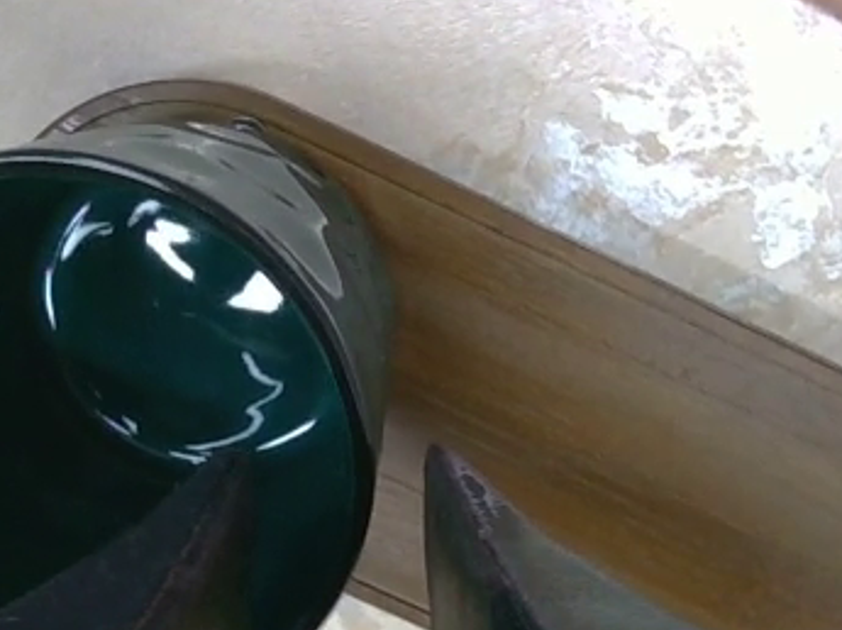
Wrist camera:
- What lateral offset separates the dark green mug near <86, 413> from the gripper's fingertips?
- 2.1 inches left.
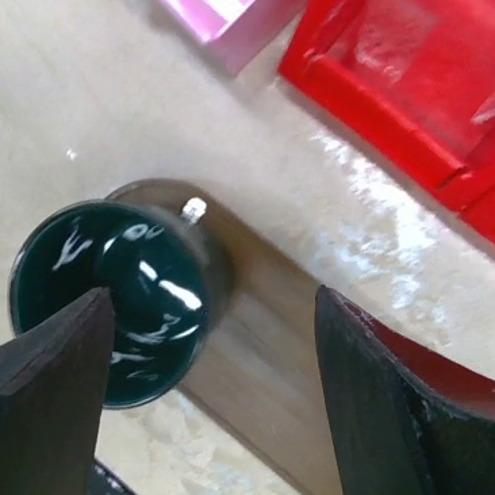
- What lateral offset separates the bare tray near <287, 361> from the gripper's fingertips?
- 1.6 inches right.
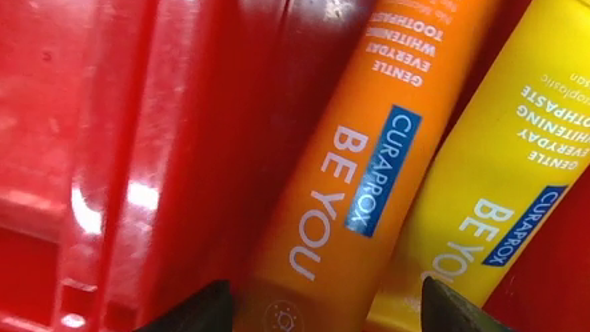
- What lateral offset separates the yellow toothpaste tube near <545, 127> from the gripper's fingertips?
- 1.9 inches right.
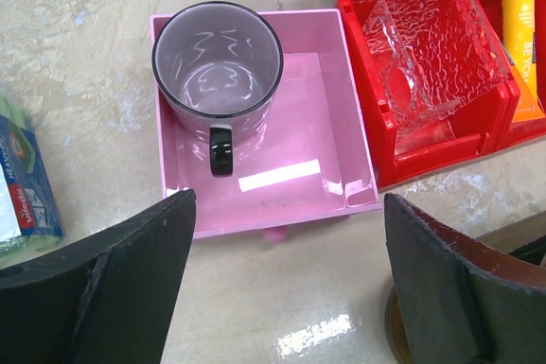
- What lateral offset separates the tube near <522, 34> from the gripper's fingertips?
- 8.9 inches right.
